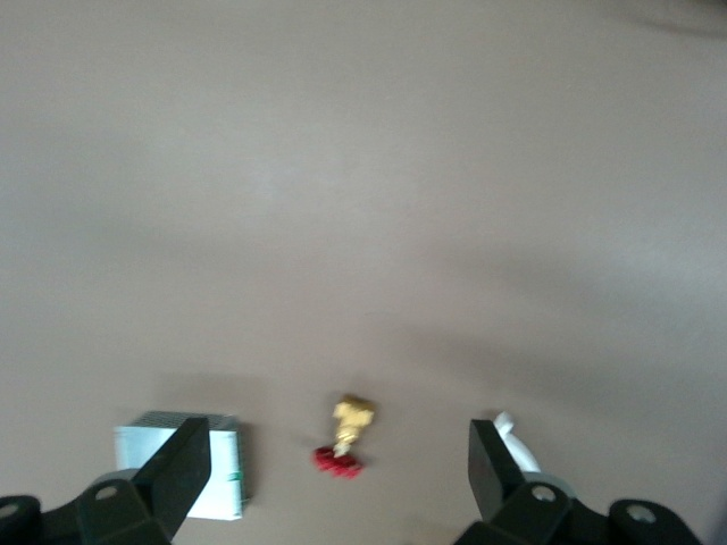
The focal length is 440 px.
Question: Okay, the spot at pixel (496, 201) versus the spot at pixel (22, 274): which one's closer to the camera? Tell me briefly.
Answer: The spot at pixel (496, 201).

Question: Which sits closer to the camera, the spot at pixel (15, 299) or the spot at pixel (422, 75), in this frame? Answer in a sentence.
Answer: It looks like the spot at pixel (422, 75) is nearer.

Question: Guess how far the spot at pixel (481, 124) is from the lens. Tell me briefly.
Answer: Looks like 16.1 inches.

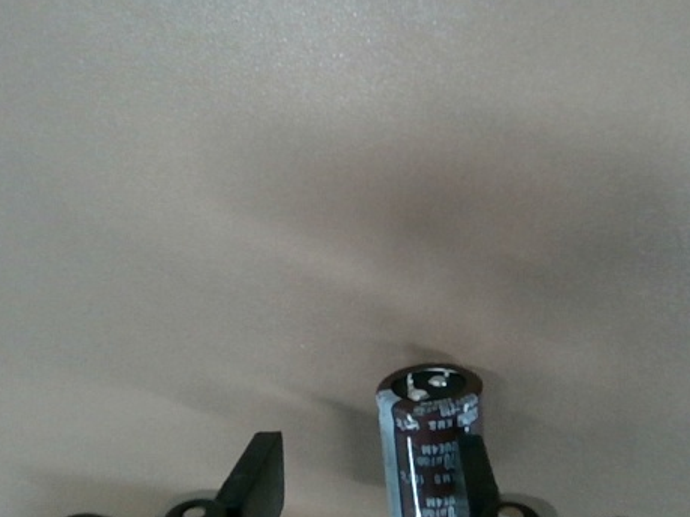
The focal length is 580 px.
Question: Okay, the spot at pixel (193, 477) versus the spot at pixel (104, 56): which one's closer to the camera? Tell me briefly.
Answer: The spot at pixel (104, 56).

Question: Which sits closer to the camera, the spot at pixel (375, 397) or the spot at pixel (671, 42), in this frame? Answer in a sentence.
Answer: It looks like the spot at pixel (671, 42) is nearer.

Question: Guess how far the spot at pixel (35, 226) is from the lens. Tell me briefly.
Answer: Looks like 7.3 inches.

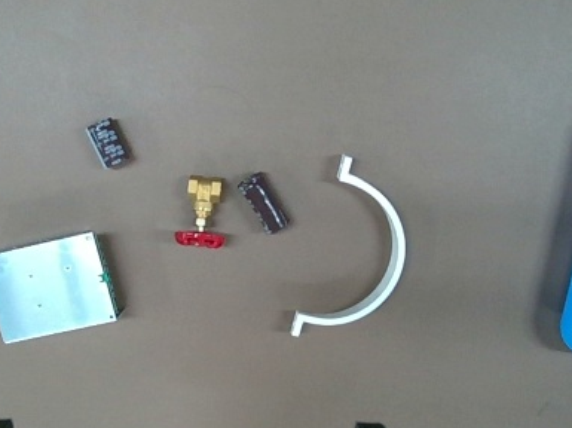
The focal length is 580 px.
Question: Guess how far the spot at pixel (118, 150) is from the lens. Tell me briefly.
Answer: Looks like 23.2 inches.

